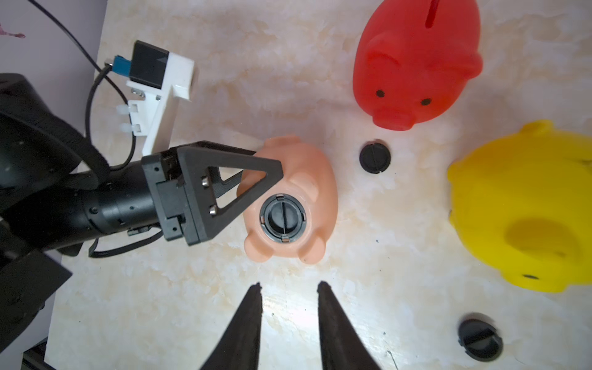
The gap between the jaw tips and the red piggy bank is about 7.3 inches.
